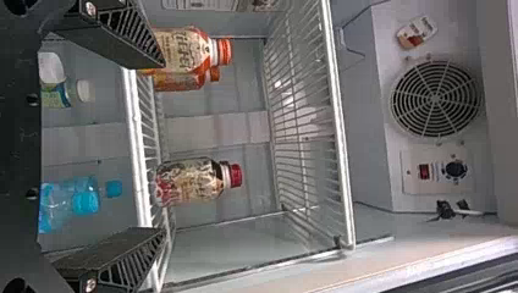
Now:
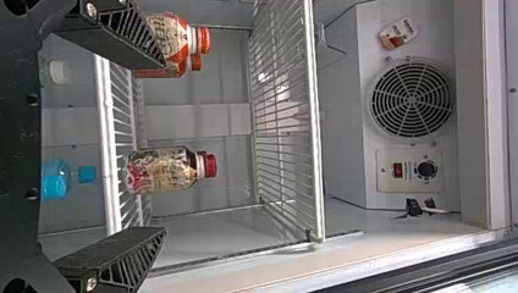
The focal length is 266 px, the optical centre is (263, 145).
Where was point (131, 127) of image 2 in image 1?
[155, 141]
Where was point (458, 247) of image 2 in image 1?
[499, 250]
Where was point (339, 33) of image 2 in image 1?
[355, 36]
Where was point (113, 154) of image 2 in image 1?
[143, 168]
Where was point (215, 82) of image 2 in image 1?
[232, 92]
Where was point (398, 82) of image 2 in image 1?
[420, 81]
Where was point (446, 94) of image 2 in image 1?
[472, 91]
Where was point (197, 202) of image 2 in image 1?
[219, 212]
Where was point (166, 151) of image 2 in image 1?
[192, 163]
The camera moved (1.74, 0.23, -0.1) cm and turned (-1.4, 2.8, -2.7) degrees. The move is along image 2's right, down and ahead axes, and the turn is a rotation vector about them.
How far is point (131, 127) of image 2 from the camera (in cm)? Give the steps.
Same point in image 1: (155, 141)
Lens distortion: small
With the camera's turn undone = (155, 141) rotated by (1.4, -2.8, 2.7) degrees = (140, 129)
Parallax in x = 140 - 131 = 9 px, too small to triangulate
Depth ~ 48.4 cm
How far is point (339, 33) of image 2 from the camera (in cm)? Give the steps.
Same point in image 1: (355, 36)
Lens distortion: small
With the camera's turn undone = (355, 36) rotated by (1.4, -2.8, 2.7) degrees = (347, 34)
Parallax in x = 347 - 339 = 8 px, too small to triangulate
Depth ~ 66.7 cm
